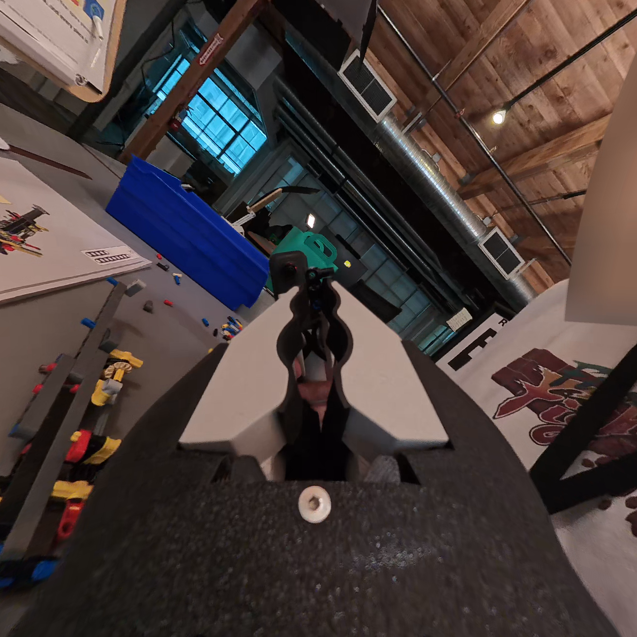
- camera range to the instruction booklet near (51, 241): 28cm
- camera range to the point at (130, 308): 29cm
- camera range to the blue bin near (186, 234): 46cm
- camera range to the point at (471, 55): 229cm
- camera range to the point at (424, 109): 315cm
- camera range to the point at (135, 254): 39cm
